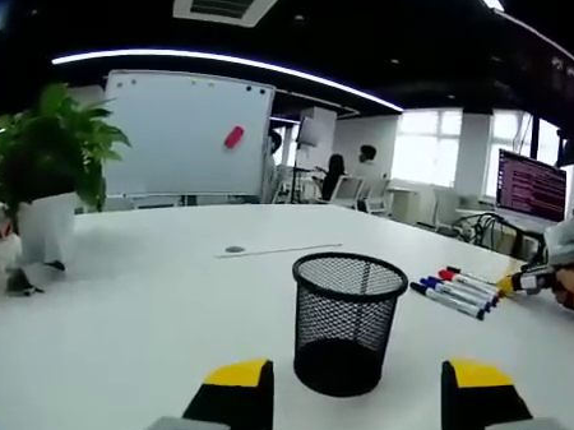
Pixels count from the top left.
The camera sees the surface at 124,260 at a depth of 18.0 inches.
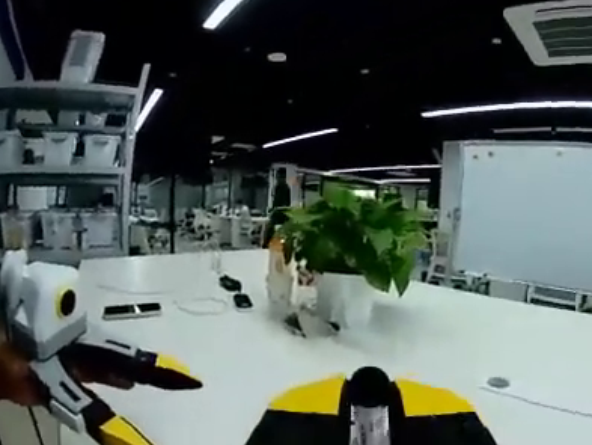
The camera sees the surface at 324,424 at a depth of 3.0 inches.
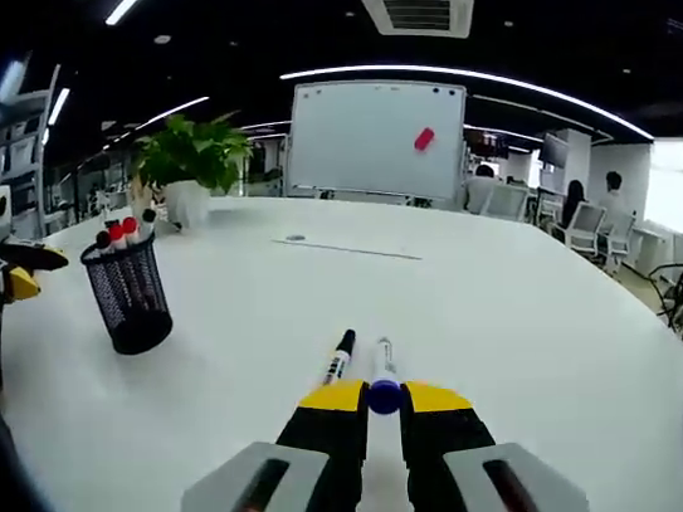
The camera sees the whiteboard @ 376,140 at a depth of 49.9 inches.
